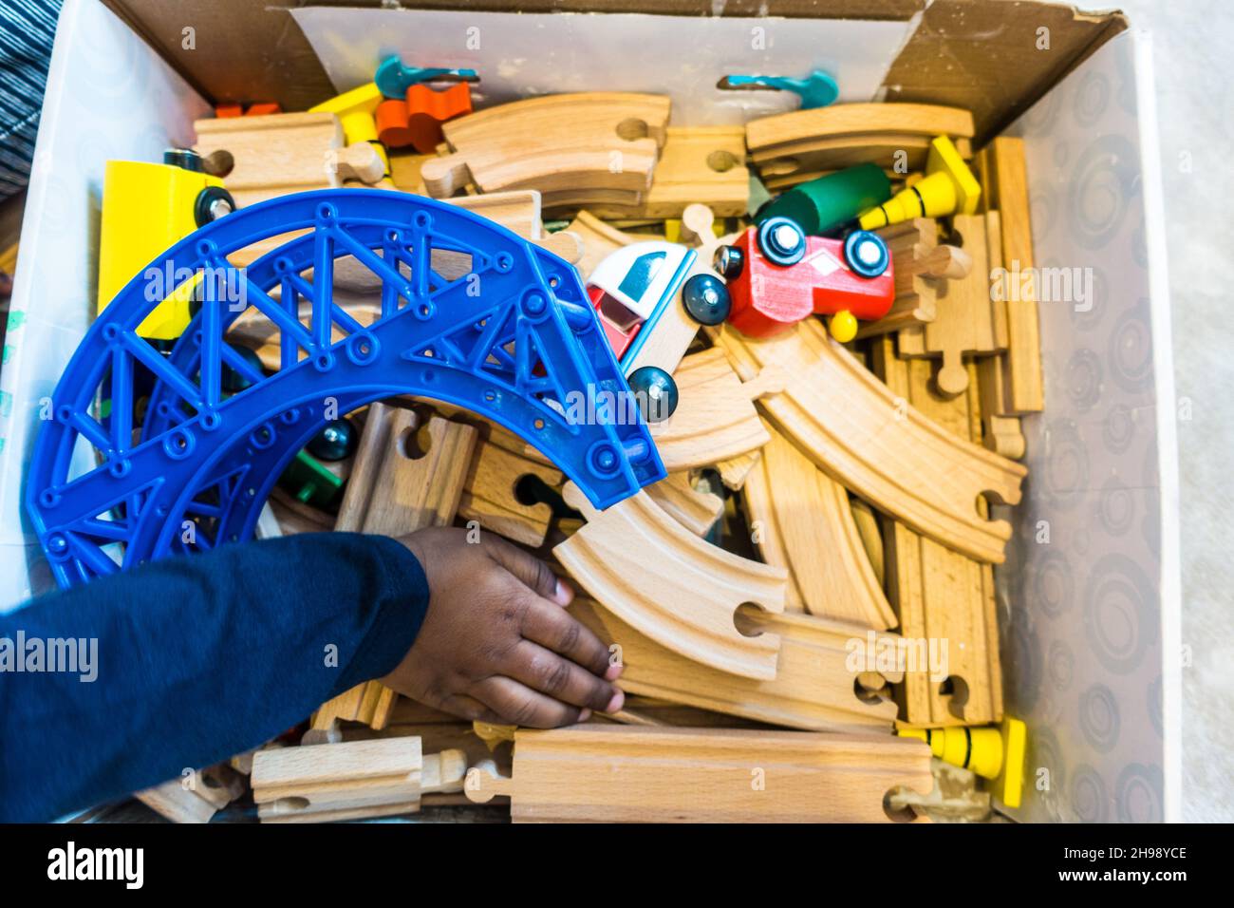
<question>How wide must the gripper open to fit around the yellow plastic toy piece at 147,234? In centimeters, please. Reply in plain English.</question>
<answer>The yellow plastic toy piece at 147,234 has a width of 3.6 cm.</answer>
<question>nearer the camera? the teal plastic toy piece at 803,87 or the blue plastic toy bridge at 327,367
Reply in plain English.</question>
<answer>Of the two, the teal plastic toy piece at 803,87 and the blue plastic toy bridge at 327,367, the one nearest the camera is the blue plastic toy bridge.</answer>
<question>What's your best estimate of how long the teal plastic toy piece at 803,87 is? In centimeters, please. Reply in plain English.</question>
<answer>The object referred to as the teal plastic toy piece at 803,87 is roughly 4.5 cm long.</answer>
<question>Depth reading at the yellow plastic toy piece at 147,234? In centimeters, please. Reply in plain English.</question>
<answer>Along the camera's viewing axis, the yellow plastic toy piece at 147,234 is 39.0 cm out.</answer>
